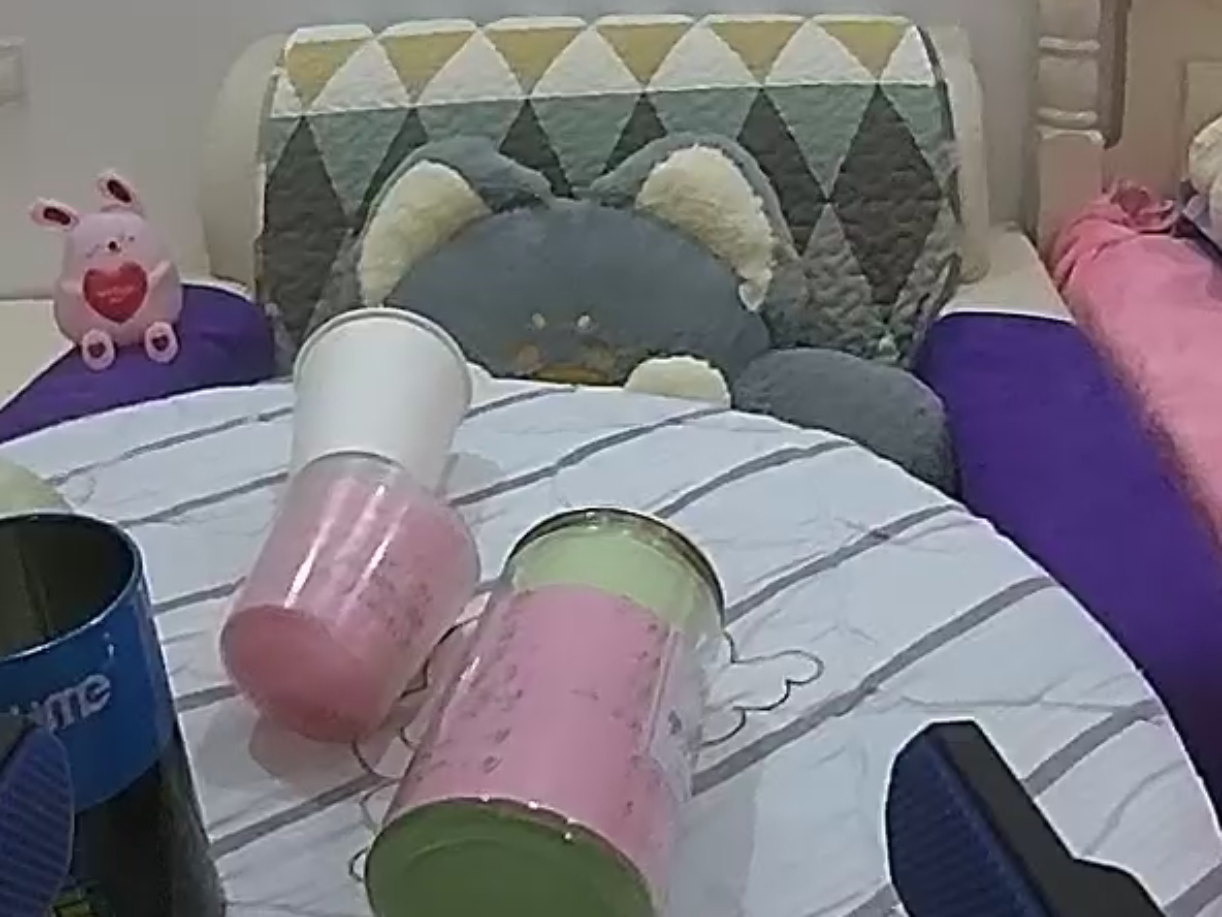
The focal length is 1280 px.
Q1. Suppose someone pokes the pink cup at (364, 573) so it slides right in the picture; does it go away from the centre or toward the centre of the frame?
A1. toward the centre

Q2. A graduated filter darkens the photo progressively toward its bottom edge. Which of the pink cup at (364, 573) or the white cup at (387, 385) gets darkened more?
A2. the pink cup

